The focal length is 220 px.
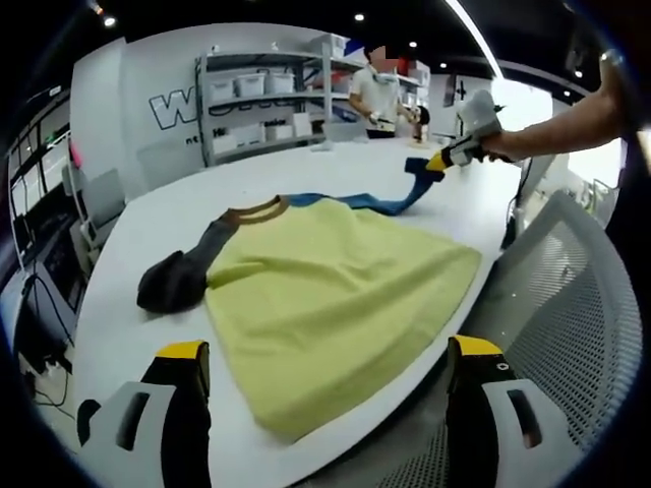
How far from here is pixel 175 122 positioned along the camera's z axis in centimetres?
173.4

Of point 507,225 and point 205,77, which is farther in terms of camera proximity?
point 205,77

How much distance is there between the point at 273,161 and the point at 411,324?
92.3cm

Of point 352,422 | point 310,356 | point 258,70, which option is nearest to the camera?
point 352,422

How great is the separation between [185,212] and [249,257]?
35.3 cm

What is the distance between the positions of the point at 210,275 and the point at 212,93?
218.9 cm

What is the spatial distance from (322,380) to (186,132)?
9.193 ft

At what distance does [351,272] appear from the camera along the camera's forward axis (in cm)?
27.0

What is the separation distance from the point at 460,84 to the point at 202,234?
2430mm

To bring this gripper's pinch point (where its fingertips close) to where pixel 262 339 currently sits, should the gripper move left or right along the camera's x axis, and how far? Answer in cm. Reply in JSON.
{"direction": "left", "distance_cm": 6.3}

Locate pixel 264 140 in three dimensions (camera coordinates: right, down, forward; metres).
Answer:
(-0.732, -1.169, 2.184)

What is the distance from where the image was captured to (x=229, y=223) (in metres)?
0.389

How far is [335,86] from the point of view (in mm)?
2617

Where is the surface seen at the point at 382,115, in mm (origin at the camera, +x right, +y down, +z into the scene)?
(462, -1110, 1594)

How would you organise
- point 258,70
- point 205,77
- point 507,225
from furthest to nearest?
point 258,70
point 205,77
point 507,225

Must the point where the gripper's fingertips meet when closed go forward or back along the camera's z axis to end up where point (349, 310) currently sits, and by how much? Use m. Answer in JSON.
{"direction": "forward", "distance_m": 0.094}

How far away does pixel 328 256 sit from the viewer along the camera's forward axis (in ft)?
0.983

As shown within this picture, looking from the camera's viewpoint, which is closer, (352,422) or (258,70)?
(352,422)

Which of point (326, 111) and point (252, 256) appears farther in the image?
point (326, 111)

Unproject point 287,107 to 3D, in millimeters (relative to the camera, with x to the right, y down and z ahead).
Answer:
(-602, -1951, 2609)

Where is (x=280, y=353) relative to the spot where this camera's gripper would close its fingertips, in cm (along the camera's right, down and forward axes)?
(-4.3, 5.2, 5.5)

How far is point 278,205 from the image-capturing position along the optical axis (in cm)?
45.3

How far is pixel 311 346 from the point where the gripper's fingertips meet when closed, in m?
0.079

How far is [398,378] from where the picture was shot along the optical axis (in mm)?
158

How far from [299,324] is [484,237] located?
37.1cm

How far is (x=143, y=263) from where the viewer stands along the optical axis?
301 millimetres

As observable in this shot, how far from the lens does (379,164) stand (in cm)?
80.3
